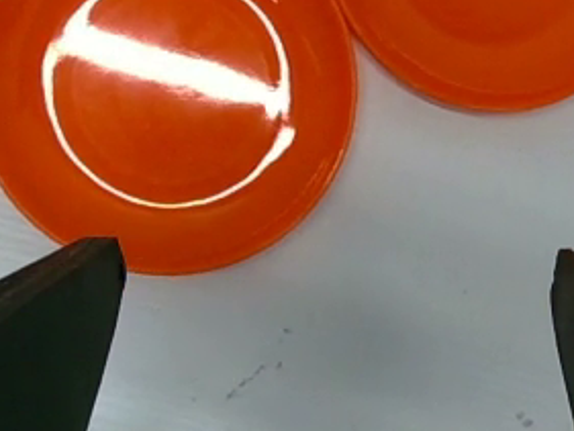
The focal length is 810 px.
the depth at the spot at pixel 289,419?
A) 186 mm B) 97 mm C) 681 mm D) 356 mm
D) 356 mm
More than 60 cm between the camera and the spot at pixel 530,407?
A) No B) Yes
A) No
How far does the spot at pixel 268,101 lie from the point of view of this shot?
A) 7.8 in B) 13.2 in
B) 13.2 in
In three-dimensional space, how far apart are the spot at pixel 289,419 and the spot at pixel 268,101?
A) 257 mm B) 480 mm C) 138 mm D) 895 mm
C) 138 mm
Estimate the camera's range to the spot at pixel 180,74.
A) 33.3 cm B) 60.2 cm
A) 33.3 cm
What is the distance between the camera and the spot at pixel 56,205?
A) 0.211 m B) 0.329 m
B) 0.329 m
